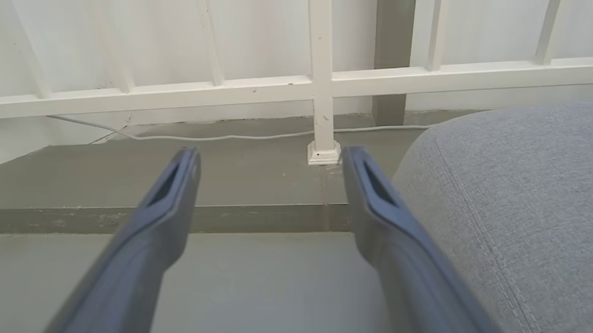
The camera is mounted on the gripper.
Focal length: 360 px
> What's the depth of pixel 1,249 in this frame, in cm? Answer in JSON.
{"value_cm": 70.7}
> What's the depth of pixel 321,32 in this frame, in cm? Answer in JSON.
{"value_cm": 60.6}
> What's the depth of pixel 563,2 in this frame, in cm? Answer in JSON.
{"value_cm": 57.8}
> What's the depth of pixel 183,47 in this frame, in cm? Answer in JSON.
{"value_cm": 86.8}
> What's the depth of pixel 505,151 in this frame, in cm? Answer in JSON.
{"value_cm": 32.9}
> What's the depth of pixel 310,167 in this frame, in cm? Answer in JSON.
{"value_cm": 74.9}
